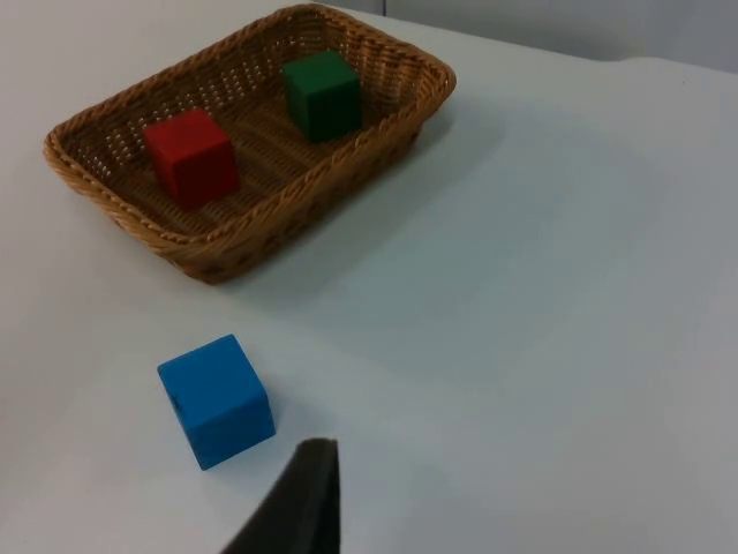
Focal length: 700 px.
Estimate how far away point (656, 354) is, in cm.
47.0
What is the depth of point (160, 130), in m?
0.533
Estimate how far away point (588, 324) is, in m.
0.486
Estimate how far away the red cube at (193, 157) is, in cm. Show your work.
Actual span ≈ 6.8 cm
Opposite edges: (178, 116), (209, 201)
Span in the image = √((209 − 178)² + (201 − 116)²) = 90 px
Depth = focal length × actual span / span in the image = 700 × 6.8 / 90 = 52.9 cm
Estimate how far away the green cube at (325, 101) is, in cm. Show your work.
Actual span ≈ 6.9 cm
Opposite edges: (314, 56), (334, 137)
Span in the image = √((334 − 314)² + (137 − 56)²) = 83 px
Depth = focal length × actual span / span in the image = 700 × 6.9 / 83 = 58.2 cm
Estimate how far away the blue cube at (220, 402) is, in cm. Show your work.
Actual span ≈ 6.6 cm
Opposite edges: (196, 349), (242, 450)
Span in the image = √((242 − 196)² + (450 − 349)²) = 111 px
Depth = focal length × actual span / span in the image = 700 × 6.6 / 111 = 41.6 cm
